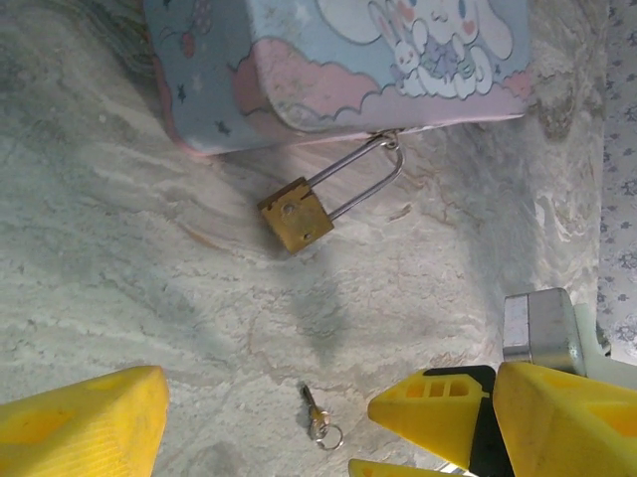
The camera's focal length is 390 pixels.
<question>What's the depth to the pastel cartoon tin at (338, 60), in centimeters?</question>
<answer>11.6 cm</answer>
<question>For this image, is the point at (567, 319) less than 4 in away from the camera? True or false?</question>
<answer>False</answer>
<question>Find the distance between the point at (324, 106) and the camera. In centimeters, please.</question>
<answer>11.3 cm</answer>
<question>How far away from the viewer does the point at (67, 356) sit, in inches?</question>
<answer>5.4 in</answer>
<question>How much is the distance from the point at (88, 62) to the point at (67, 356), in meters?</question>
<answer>0.105 m</answer>
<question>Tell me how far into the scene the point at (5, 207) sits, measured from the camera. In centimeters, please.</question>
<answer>12.4 cm</answer>
